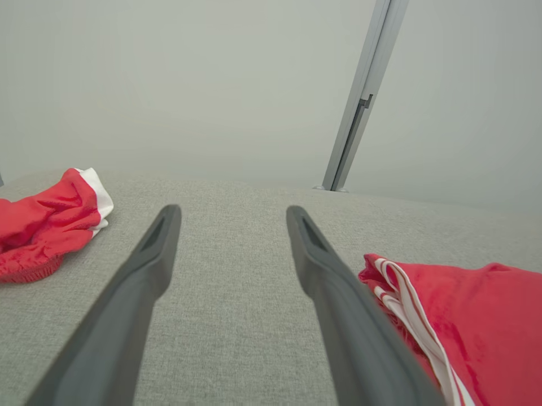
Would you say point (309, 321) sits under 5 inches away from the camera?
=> no
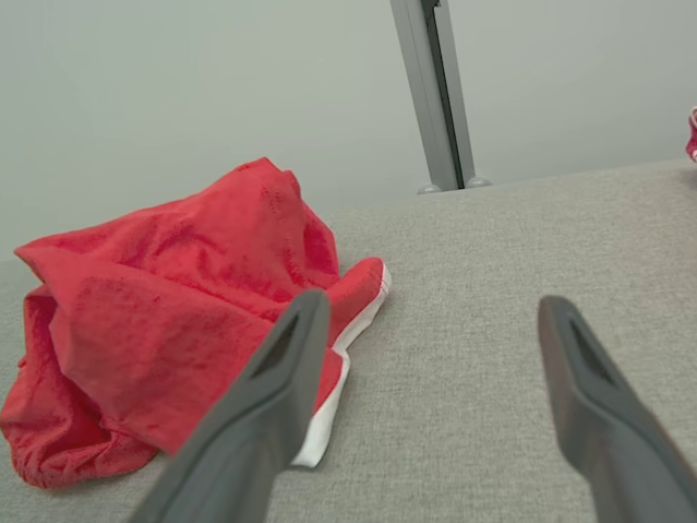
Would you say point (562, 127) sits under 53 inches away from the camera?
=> yes
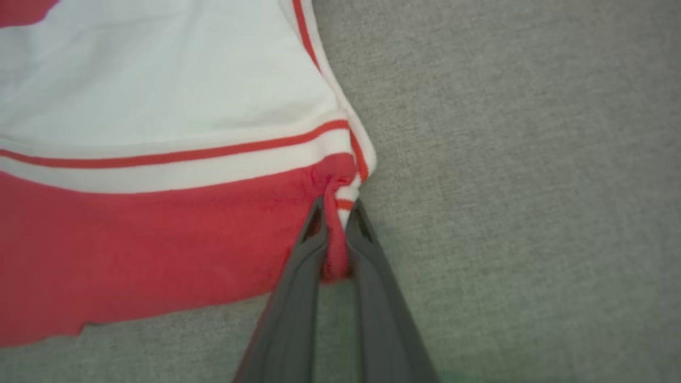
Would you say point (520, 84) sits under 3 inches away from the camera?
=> no
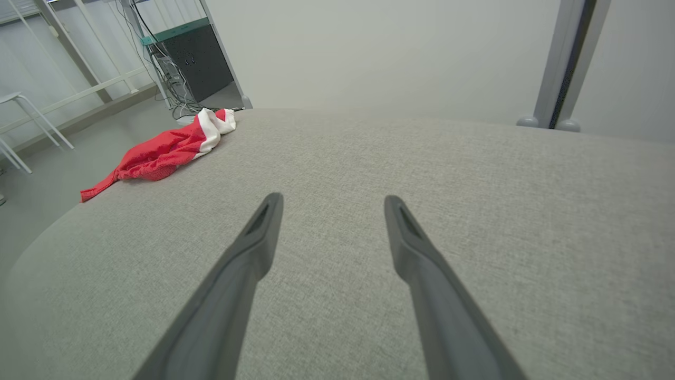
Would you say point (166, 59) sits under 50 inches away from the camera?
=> no
